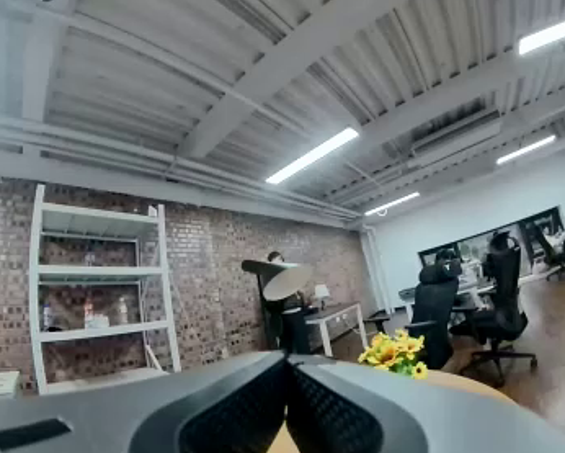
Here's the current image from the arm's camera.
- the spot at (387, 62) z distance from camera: 208.2 cm
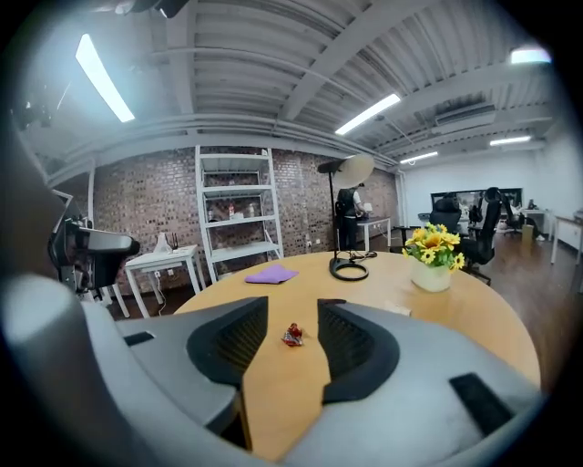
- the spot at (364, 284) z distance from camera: 40.7 cm
